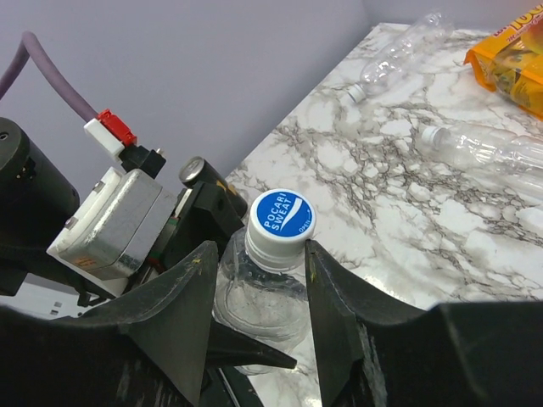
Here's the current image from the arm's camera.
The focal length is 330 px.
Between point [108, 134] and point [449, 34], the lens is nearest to point [108, 134].
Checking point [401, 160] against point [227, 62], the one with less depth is point [401, 160].
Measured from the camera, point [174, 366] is 3 in away.
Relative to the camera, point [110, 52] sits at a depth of 22 in.
